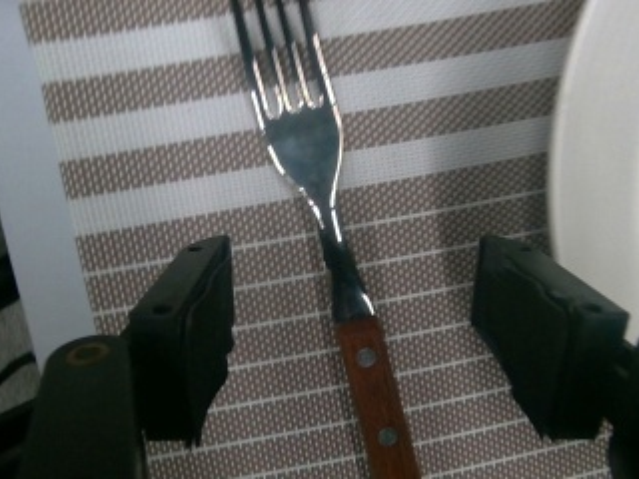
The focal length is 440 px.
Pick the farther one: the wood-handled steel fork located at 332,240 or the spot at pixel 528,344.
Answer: I think the wood-handled steel fork located at 332,240.
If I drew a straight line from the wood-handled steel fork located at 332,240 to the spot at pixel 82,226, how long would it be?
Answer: 0.076 metres
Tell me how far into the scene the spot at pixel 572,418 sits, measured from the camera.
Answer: Estimated at 0.075 metres.
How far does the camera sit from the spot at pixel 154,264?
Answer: About 0.134 metres from the camera.
